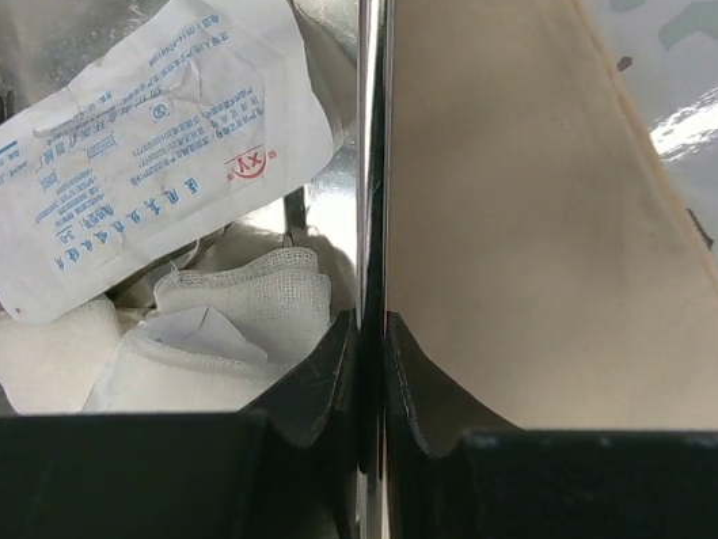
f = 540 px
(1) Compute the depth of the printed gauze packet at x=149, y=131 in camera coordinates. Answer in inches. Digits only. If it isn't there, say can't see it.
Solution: 5.1
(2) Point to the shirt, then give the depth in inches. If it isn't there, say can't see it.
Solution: can't see it
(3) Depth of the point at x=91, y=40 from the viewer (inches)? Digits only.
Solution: 5.4
